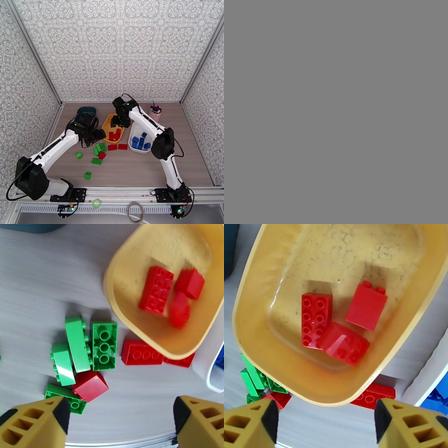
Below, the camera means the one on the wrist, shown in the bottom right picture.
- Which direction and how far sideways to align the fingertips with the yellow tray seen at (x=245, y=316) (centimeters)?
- Left 10.2 centimeters
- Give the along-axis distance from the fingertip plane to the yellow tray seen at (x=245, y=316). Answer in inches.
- Approximately 4.7 inches
